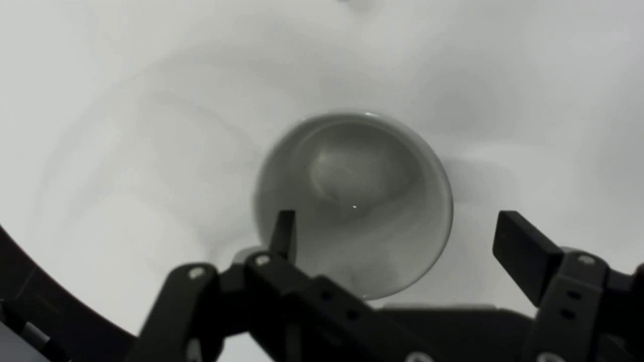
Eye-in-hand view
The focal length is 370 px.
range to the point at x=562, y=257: 120mm
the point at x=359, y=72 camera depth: 238mm
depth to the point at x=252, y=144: 263mm
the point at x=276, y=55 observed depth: 243mm
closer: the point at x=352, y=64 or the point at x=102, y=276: The point at x=352, y=64
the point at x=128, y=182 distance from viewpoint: 288mm
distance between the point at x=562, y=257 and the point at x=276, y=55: 197mm
